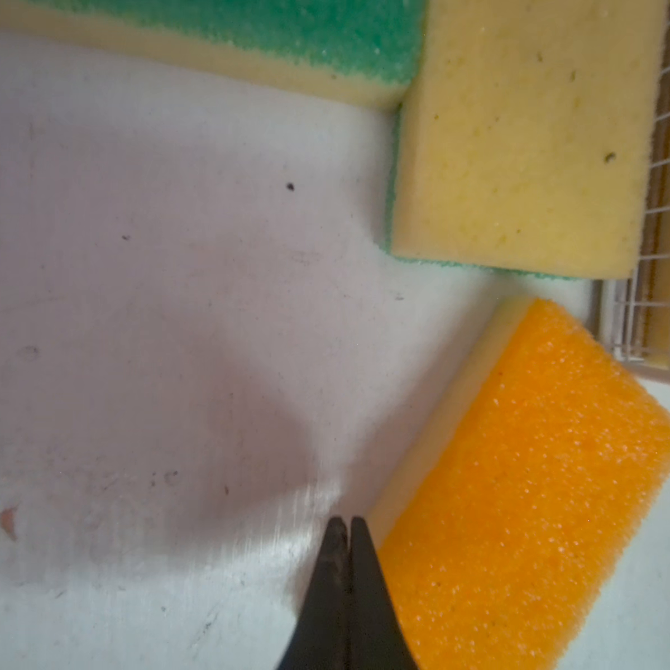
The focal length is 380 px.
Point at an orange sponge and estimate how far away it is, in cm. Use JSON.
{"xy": [517, 498], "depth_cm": 10.5}
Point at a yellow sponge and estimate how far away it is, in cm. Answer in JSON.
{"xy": [528, 103], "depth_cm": 9.3}
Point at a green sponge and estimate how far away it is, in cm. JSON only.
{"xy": [338, 49], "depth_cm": 8.5}
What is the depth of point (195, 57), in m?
0.09
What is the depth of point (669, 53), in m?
0.11
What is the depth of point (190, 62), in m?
0.09
